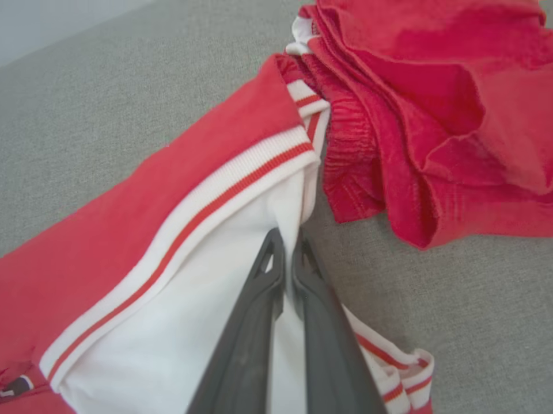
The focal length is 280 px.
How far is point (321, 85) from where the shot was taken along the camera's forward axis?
136 mm

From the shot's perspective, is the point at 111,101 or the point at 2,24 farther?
the point at 2,24

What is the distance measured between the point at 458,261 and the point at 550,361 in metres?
0.062

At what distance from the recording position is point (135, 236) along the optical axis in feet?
0.453

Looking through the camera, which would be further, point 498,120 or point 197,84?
point 197,84

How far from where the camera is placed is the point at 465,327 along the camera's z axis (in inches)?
5.29

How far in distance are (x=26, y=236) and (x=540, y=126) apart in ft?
0.996

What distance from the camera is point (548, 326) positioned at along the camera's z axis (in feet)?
0.413

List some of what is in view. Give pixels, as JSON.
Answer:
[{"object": "white sleeve", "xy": [206, 298]}]

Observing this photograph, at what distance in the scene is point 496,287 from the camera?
0.135m

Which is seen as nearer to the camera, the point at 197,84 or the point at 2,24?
the point at 197,84

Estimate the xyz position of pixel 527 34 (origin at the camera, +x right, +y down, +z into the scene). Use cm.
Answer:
(14.3, -9.9, 14.5)

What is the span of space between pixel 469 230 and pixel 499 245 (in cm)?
4.4

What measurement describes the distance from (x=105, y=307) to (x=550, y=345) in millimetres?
213

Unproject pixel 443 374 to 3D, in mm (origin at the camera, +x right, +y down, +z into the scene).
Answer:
(82, 83, 132)

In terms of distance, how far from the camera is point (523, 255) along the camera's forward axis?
136 mm

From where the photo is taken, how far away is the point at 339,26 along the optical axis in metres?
0.130

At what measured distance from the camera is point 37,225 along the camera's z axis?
8.05 inches
